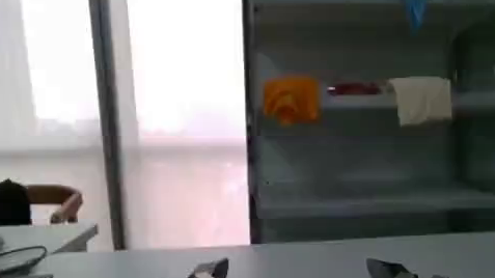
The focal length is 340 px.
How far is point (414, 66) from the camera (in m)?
1.54
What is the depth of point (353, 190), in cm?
137.8
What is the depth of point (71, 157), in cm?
172.4
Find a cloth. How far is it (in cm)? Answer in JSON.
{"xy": [423, 94], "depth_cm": 116.3}
